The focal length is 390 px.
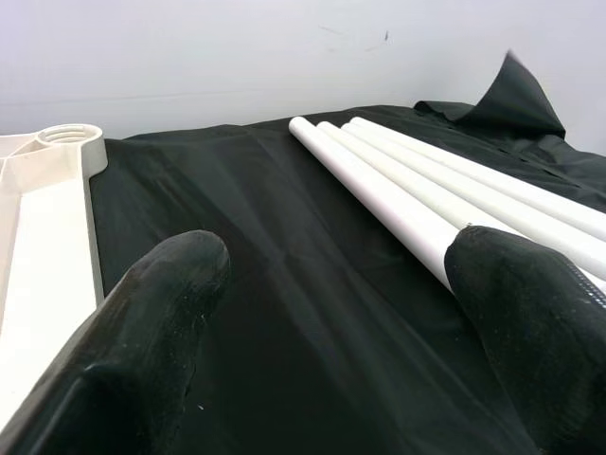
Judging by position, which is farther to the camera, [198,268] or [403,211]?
[403,211]

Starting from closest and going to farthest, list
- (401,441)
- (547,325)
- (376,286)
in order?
(547,325), (401,441), (376,286)

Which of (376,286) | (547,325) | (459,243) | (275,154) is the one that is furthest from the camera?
(275,154)

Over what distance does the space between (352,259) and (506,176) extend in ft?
0.665

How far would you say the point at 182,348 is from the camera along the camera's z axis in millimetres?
70

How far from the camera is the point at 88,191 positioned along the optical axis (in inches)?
13.13

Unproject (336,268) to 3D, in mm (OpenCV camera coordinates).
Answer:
(22, 28, 262)

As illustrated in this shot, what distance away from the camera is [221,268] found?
8.9cm

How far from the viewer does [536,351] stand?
0.219ft

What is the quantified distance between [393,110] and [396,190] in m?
0.378

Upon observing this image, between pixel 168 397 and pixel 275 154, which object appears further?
pixel 275 154

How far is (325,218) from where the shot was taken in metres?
0.320

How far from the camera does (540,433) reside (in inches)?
2.59

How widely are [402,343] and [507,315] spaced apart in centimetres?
14.2

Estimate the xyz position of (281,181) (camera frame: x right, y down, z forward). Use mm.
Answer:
(-23, -45, 373)

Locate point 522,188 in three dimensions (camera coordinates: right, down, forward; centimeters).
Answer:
(19.9, -3.6, 34.6)

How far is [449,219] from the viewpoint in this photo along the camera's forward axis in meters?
0.304

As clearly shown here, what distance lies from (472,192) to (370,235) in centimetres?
10.9

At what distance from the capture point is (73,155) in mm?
355

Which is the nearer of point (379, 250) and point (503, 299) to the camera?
point (503, 299)

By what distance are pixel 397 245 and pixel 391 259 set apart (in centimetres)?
2.1

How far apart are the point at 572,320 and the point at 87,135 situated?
1.439 ft

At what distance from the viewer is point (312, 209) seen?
33.3cm
